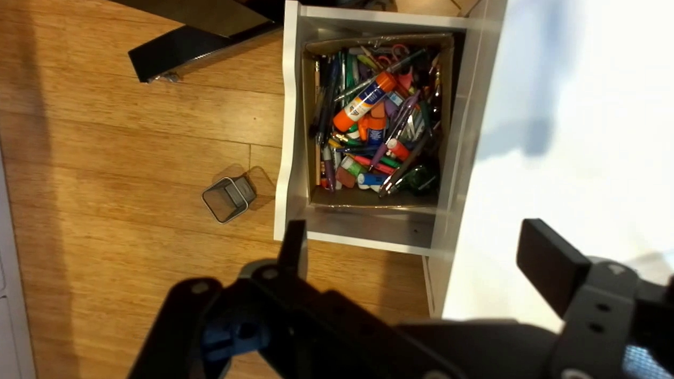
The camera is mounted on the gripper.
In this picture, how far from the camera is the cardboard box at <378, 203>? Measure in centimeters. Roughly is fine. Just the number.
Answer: 61
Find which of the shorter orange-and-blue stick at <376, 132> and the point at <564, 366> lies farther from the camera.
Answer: shorter orange-and-blue stick at <376, 132>
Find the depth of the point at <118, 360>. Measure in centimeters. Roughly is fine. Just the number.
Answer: 134
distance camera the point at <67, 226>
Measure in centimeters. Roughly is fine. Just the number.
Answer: 124
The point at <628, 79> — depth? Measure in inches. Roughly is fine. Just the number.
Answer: 9
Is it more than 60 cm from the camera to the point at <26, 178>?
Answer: yes
